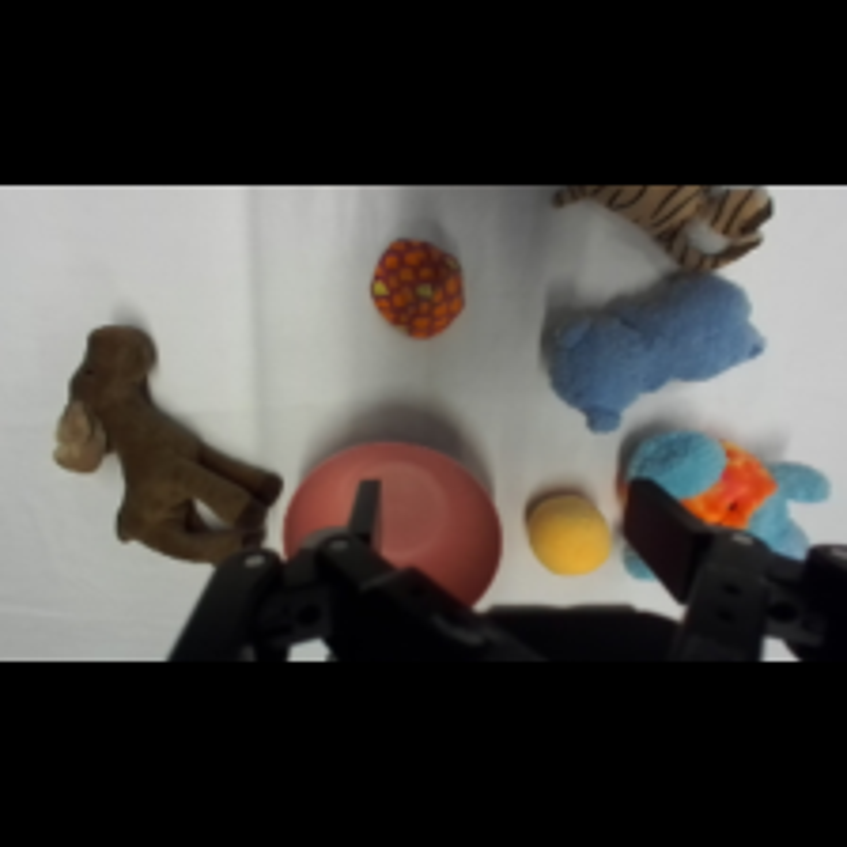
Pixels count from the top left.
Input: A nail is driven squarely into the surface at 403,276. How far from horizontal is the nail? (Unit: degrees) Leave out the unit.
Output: 64
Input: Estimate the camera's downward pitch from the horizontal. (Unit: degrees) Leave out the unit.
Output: 73
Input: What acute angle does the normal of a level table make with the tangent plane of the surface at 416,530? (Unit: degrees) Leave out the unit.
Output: 89
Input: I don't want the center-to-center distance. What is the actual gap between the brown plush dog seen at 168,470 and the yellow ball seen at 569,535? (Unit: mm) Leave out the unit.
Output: 220
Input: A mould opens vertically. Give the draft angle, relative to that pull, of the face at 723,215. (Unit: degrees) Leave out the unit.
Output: 82
